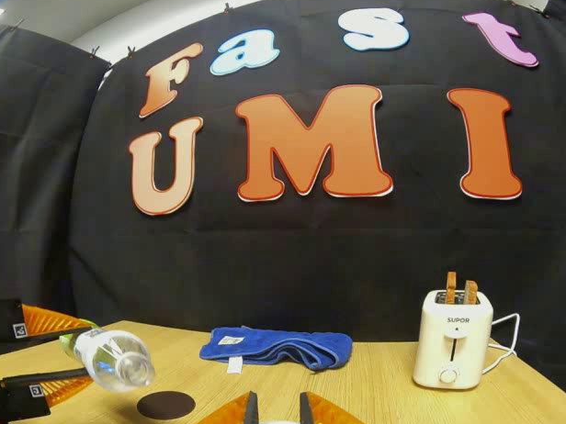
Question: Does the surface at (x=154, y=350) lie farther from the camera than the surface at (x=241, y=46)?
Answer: nope

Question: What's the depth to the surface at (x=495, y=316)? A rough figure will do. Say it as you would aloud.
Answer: forty-three centimetres

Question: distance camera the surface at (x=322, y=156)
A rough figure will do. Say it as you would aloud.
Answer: fifty-nine centimetres

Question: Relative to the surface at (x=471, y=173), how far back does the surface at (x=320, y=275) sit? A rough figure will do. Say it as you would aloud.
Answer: twelve centimetres

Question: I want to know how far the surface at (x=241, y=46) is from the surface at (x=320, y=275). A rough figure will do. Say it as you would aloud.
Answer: seventy-five centimetres

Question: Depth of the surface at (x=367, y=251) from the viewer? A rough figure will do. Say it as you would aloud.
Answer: fifty-five centimetres

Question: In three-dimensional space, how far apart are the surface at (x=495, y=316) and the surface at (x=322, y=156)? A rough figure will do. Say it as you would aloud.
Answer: fifty-one centimetres

